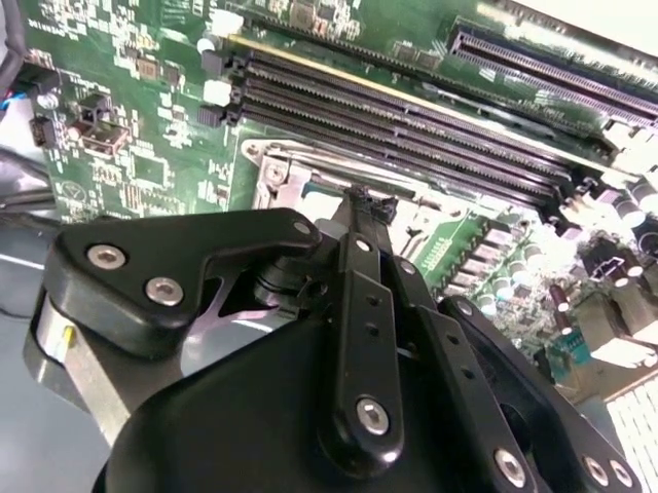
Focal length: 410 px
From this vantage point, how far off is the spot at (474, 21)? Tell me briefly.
130mm.
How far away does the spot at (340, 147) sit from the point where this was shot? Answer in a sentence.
I'd say 165mm.
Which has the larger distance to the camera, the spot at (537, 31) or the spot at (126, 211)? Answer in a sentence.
The spot at (126, 211) is further.
